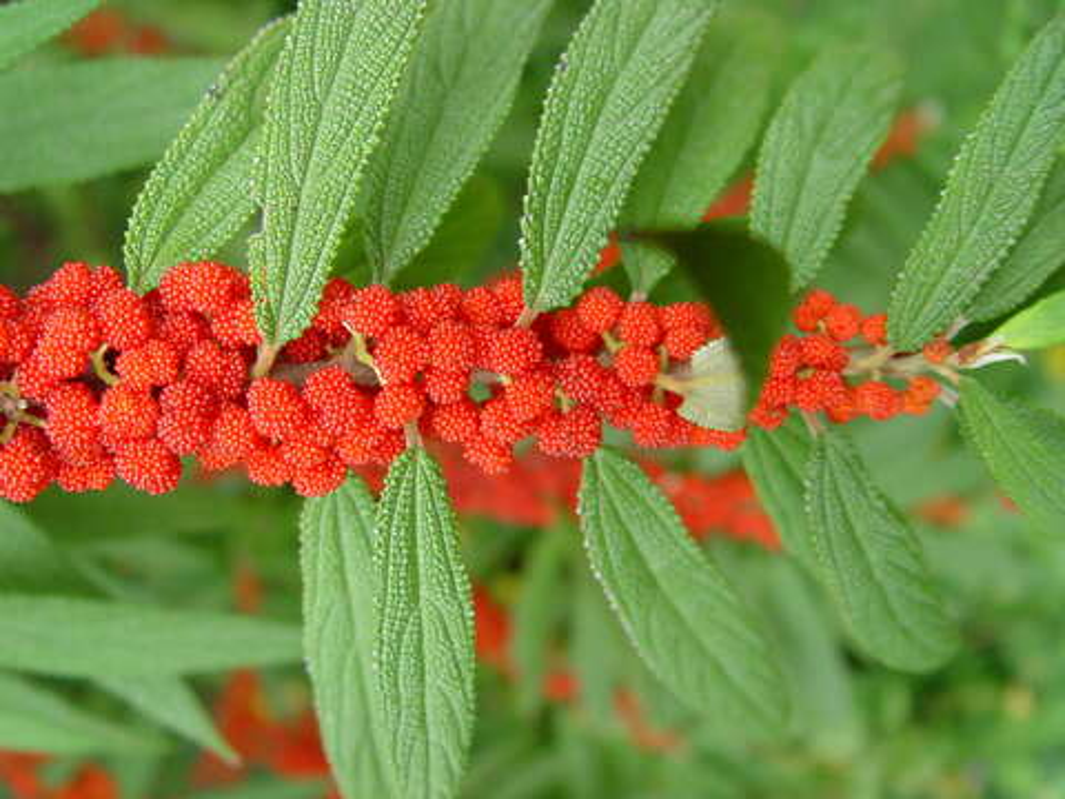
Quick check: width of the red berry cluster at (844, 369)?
16 mm
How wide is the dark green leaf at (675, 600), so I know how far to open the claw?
16 mm
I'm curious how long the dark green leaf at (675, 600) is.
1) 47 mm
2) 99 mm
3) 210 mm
1)
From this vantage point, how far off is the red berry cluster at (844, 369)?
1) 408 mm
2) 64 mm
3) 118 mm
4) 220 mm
4)
